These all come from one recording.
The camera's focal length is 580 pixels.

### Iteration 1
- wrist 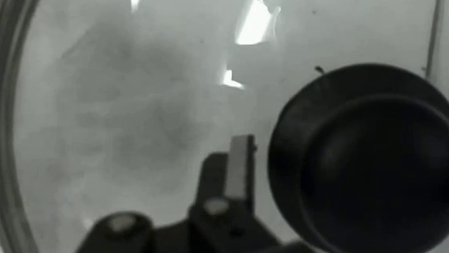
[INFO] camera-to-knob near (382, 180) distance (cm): 15.4

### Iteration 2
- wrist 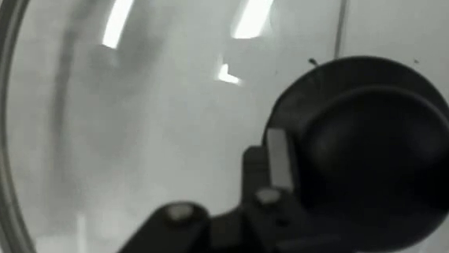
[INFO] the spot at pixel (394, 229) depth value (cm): 15.9

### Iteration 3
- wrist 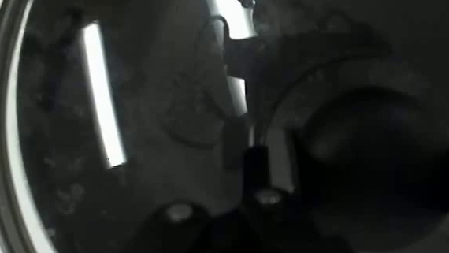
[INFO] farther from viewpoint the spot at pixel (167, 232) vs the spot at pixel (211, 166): spot at pixel (211, 166)
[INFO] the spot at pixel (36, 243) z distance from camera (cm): 21.6

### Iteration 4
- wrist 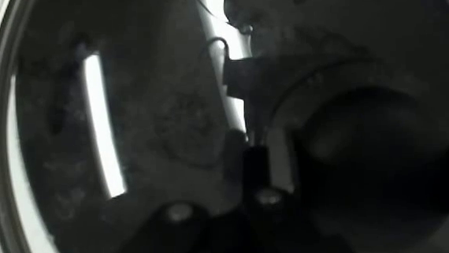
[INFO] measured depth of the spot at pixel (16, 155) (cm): 21.3
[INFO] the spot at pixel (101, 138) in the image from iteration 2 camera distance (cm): 26.1
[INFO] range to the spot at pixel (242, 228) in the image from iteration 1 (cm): 11.6
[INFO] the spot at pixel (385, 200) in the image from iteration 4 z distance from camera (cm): 15.2
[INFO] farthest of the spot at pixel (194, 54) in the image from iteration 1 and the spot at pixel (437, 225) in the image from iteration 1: spot at pixel (194, 54) in the image from iteration 1
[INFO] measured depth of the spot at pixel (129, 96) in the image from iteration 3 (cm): 21.0
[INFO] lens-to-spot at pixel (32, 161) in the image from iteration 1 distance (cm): 21.6
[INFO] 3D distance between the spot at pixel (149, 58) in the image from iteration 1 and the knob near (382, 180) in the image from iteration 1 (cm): 9.5
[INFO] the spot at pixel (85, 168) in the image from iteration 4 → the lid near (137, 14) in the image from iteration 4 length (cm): 5.9
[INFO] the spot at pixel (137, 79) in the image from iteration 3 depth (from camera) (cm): 20.9
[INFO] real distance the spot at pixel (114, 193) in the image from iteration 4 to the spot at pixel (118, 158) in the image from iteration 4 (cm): 1.3
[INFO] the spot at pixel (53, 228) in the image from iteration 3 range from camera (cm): 21.6
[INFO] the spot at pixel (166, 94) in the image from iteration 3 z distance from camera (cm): 20.8
